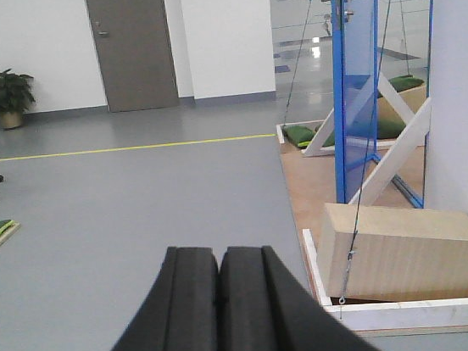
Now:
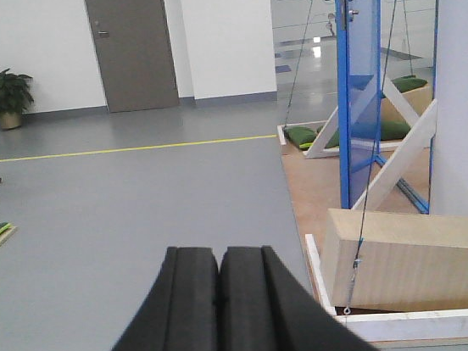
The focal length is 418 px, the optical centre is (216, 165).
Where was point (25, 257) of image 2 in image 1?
[28, 252]
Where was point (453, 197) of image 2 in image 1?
[446, 192]
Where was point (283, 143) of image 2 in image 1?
[282, 142]
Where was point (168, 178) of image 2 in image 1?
[168, 176]
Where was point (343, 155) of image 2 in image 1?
[339, 152]
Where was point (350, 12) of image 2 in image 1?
[345, 13]
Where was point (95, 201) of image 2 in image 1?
[96, 198]
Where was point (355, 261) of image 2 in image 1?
[350, 253]
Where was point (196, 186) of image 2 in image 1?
[196, 183]
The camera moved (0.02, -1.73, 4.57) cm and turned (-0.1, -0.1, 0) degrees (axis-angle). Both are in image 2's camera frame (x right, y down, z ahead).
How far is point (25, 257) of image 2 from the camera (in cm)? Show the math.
Match in image 1: (28, 252)
Lens distortion: small
Corrected for the turn = (28, 252) rotated by (0.1, 0.1, 0) degrees = (29, 251)
Parallax in y = 251 - 257 = -6 px, too small to triangulate
Depth by eye ≈ 212.4 cm
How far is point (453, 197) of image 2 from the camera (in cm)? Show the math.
Match in image 1: (446, 192)
Lens distortion: small
Corrected for the turn = (446, 192) rotated by (0.1, 0.1, 0) degrees = (447, 191)
Parallax in x = 447 - 453 = -6 px, too small to triangulate
Depth by eye ≈ 160.7 cm
